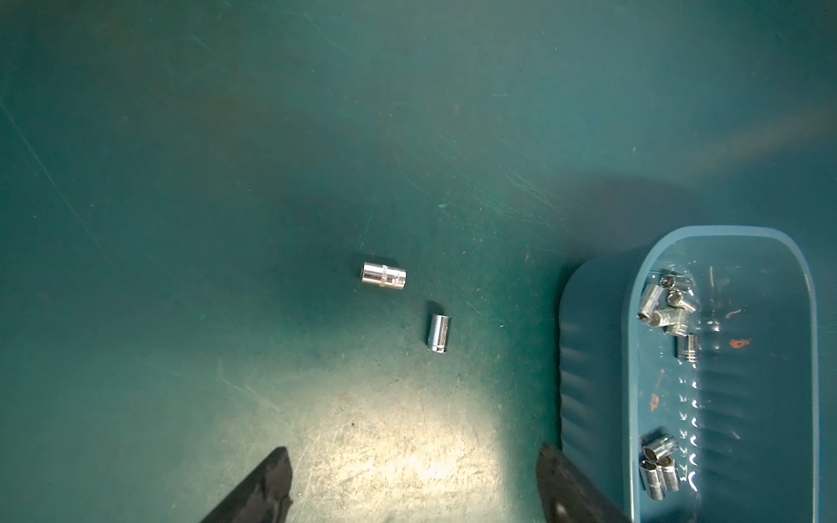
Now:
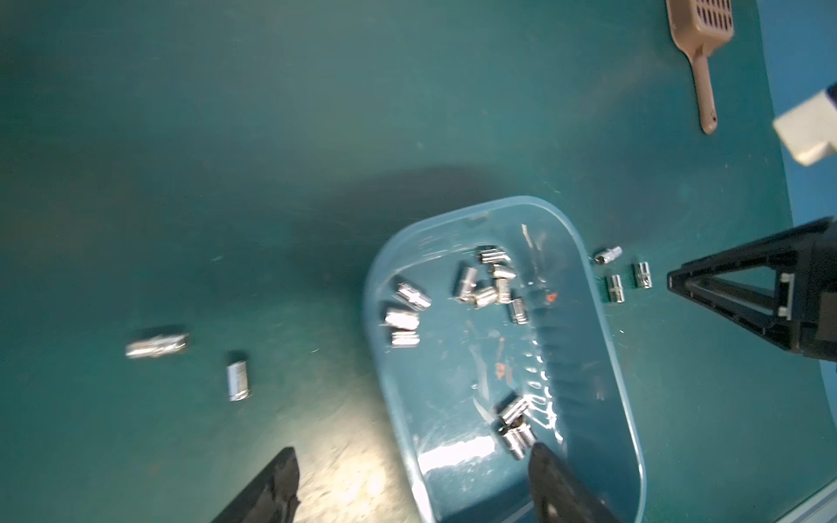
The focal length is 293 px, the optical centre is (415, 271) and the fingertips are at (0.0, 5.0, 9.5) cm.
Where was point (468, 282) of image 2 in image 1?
[652, 301]
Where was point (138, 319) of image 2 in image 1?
[366, 243]
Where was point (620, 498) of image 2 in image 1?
out of view
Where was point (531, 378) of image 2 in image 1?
[680, 421]
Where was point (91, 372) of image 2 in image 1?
[318, 282]
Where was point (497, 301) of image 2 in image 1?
[672, 330]
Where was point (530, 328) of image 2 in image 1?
[692, 368]
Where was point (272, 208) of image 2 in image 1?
[497, 172]
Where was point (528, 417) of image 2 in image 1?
[674, 459]
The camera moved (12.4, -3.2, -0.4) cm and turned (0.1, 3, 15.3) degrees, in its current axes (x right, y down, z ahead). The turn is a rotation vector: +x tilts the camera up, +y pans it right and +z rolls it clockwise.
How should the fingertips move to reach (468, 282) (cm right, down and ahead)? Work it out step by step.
In image 1: (652, 301)
Lens distortion: small
Corrected for the turn = (652, 301) rotated by (-0.1, -3, -15.3) degrees = (627, 241)
Parallax in x = 627 − 468 = 159 px
Pixels from centre = 627 − 415 = 212 px
Depth = (focal length × move right − pixels from centre × move ahead) / parallax = (293 × 12.4 − 212 × (-0.4)) / 159 = (3633.2 − (-84.8)) / 159 = 3718 / 159 = 23.4 cm
Right of the camera = (x − centre x) × depth / focal length = (468 − 415) × 23.4 / 293 = 4.2 cm
Down from the camera = (y − centre y) × depth / focal length = (282 − 271) × 23.4 / 293 = 0.9 cm
Offset = (right, down, depth) − fingertips = (4.2, 0.9, 23.4) − (0.0, 5.0, 9.5) = (4.2, -4.1, 13.9) cm
Would closing now pinch that exact spot? no
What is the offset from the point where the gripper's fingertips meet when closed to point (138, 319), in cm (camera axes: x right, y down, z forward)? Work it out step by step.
In image 1: (366, 243)
Lens distortion: small
Corrected for the turn = (366, 243) rotated by (-0.1, -3, -15.3) degrees = (345, 259)
Parallax in x = 345 − 138 = 207 px
Pixels from centre = 345 − 415 = -70 px
Depth = (focal length × move right − pixels from centre × move ahead) / parallax = (293 × 12.4 − (-70) × (-0.4)) / 207 = (3633.2 − 28) / 207 = 3605.2 / 207 = 17.4 cm
Right of the camera ≈ -16.5 cm
Down from the camera ≈ 2.7 cm
Offset = (right, down, depth) − fingertips = (-16.5, 2.7, 17.4) − (0.0, 5.0, 9.5) = (-16.5, -2.3, 7.9) cm
Would closing now pinch that exact spot? no
